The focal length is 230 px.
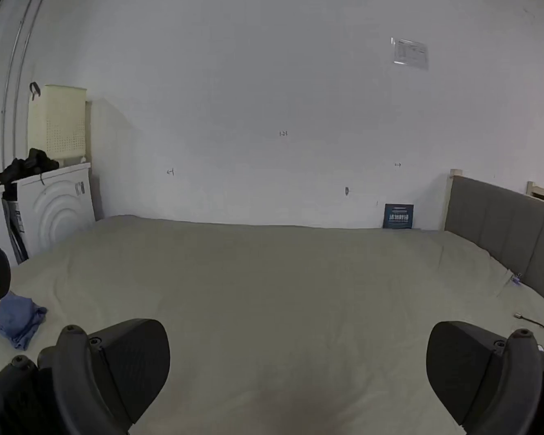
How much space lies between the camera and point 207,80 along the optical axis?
42.39 inches

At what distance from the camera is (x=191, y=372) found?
0.368m

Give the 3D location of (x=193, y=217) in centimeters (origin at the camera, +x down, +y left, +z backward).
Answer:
(0.1, 45.7, -130.4)

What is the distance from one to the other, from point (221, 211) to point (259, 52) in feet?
2.876

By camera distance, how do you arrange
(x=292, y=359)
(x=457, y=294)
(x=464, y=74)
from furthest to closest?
(x=464, y=74) → (x=457, y=294) → (x=292, y=359)

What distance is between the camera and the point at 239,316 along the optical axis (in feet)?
1.747

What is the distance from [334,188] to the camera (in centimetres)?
115.8

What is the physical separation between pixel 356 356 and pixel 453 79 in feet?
4.711

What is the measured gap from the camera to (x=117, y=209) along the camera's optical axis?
136.8 centimetres

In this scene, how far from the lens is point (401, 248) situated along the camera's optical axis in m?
0.852

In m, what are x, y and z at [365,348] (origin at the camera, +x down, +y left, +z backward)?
(0.280, -0.188, -0.412)

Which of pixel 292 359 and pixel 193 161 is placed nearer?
pixel 292 359

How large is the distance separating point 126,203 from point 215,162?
69.8cm

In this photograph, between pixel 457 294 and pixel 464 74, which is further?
pixel 464 74

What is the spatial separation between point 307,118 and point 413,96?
0.588m

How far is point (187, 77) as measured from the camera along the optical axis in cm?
108.2

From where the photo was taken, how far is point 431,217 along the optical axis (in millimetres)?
1120

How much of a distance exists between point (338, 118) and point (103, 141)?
1.477m

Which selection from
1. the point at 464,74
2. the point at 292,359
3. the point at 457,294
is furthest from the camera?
the point at 464,74

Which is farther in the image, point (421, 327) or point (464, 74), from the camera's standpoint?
point (464, 74)

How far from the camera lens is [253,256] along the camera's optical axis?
84.6cm

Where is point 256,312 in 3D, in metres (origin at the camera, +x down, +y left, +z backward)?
(0.236, 0.043, -0.546)

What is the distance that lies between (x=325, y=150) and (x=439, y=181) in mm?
684
